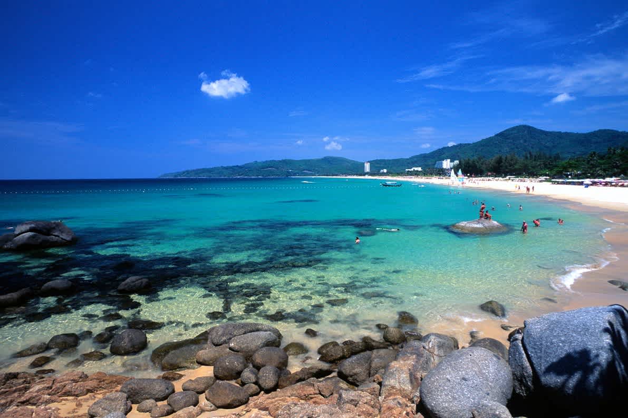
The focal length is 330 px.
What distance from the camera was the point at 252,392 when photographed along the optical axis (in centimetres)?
749

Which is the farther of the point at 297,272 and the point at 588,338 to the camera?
the point at 297,272

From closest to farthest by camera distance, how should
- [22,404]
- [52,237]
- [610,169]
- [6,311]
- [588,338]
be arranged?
[588,338] → [22,404] → [6,311] → [52,237] → [610,169]

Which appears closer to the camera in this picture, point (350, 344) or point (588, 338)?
point (588, 338)

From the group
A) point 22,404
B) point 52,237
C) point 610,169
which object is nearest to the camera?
point 22,404

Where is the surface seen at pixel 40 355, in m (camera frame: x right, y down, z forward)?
(-7.92, 4.25, 9.48)

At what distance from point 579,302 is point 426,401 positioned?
1006 centimetres

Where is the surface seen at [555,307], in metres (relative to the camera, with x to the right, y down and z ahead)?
(8.66, 3.53, 11.76)

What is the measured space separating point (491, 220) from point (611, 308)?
2443 centimetres

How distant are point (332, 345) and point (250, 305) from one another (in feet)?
15.3

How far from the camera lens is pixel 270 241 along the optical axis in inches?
1000

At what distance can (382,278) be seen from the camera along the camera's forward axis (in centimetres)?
1587

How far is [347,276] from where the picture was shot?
16.4 meters

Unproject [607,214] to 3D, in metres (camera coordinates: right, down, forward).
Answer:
(30.96, 0.53, 34.56)

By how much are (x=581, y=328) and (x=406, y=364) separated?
130 inches

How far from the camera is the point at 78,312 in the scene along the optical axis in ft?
40.9

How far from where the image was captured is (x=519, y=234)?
1019 inches

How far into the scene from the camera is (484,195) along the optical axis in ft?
232

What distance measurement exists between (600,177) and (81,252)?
103m

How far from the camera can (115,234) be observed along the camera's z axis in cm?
3006

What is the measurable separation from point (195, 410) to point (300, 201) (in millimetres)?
61310

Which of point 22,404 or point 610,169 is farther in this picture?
point 610,169

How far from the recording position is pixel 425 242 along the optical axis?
78.2 feet
